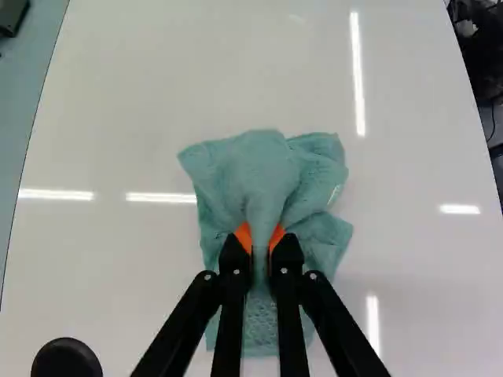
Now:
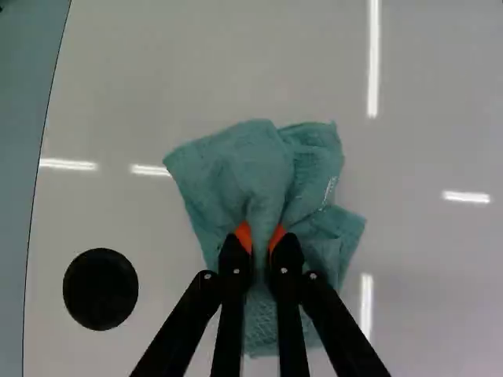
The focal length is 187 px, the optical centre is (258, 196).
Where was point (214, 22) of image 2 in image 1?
[180, 104]
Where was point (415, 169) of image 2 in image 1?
[380, 242]
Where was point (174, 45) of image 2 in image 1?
[142, 127]
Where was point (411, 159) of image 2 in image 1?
[376, 233]
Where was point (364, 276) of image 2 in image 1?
hidden
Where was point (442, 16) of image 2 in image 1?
[399, 84]
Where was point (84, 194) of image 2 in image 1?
[50, 280]
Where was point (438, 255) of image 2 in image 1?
[411, 334]
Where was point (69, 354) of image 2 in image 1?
out of view
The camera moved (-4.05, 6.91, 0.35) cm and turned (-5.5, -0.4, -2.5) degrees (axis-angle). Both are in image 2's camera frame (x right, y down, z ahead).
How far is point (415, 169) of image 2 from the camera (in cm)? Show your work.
Match in image 1: (380, 242)
Lens distortion: small
Corrected for the turn = (380, 242) rotated by (5.5, 0.4, 2.5) degrees = (378, 229)
Shift in y = 229 - 169 = 60 px
Pixels from centre = 229 - 196 = 33 px
Depth = (focal length · move down - pixels from centre · move ahead) / shift = (187 · 6.91 - 33 · 0.35) / 60 = (1292.17 - 11.55) / 60 = 1280.62 / 60 = 21.3 cm
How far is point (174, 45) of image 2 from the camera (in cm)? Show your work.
Match in image 1: (142, 127)
Lens distortion: small
Corrected for the turn = (142, 127) rotated by (5.5, 0.4, 2.5) degrees = (143, 101)
Shift in y = 101 - 45 = 56 px
Pixels from centre = 101 - 196 = -95 px
Depth = (focal length · move down - pixels from centre · move ahead) / shift = (187 · 6.91 - (-95) · 0.35) / 56 = (1292.17 - (-33.25)) / 56 = 1325.42 / 56 = 23.7 cm
